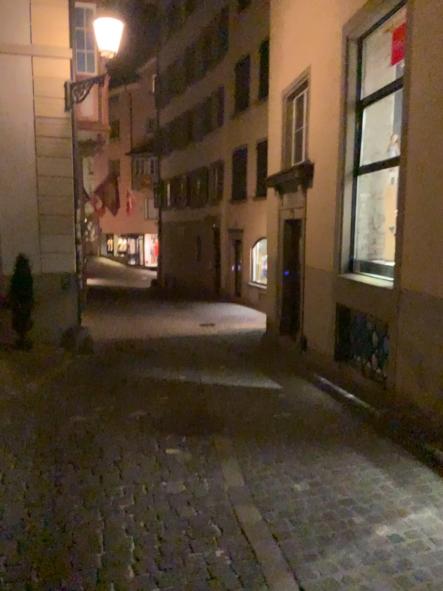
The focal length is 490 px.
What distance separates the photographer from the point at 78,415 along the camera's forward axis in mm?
4910

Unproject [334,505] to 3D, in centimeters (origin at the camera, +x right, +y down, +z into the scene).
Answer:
(73, 139, 316)

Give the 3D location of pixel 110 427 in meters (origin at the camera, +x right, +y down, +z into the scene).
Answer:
(-1.03, 1.30, 4.62)

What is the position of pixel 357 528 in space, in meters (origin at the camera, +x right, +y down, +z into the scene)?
(0.81, 1.41, 2.89)

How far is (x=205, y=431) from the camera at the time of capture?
4578 mm

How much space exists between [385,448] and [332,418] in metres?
0.81

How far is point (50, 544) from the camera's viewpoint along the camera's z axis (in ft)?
8.81

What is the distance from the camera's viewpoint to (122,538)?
110 inches

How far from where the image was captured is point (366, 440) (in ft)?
14.0

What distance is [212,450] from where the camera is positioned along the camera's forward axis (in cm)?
412

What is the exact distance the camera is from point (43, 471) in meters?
3.60

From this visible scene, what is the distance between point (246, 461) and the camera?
3.87 meters

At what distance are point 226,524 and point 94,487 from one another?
980 mm

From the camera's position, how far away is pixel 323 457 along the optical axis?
3.91 m
